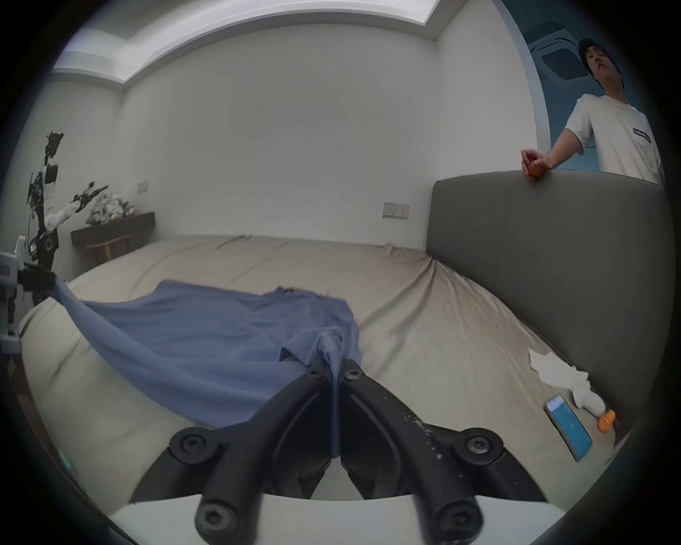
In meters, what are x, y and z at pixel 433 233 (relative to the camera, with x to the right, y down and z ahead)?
(0.596, -0.256, 1.195)

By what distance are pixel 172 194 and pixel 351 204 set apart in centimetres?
144.6

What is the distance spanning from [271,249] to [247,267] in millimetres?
285

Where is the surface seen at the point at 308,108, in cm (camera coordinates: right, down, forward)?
(-21.5, -108.6, 102.9)

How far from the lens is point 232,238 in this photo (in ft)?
4.041

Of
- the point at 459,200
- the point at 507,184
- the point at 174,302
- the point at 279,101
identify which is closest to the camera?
the point at 174,302

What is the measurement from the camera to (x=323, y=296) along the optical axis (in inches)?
21.80

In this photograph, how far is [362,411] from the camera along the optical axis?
67 millimetres

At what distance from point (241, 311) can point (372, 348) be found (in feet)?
1.006

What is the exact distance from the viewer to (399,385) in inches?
11.70

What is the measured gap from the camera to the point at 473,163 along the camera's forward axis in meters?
1.065

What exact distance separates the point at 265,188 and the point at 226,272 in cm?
76.5

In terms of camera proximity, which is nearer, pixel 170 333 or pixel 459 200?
pixel 170 333

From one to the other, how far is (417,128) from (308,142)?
744 millimetres

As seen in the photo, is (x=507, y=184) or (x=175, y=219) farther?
(x=175, y=219)

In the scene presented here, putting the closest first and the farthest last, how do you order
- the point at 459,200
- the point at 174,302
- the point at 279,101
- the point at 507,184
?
the point at 174,302
the point at 507,184
the point at 459,200
the point at 279,101

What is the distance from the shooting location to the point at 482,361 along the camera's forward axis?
33.9 centimetres

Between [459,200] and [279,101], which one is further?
[279,101]

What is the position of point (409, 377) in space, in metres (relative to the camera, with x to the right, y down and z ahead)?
(0.121, 0.184, 0.313)

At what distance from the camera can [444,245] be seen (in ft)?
3.435

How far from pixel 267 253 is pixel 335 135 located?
0.870 metres

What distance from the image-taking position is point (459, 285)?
29.40 inches

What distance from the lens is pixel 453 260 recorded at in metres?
0.949
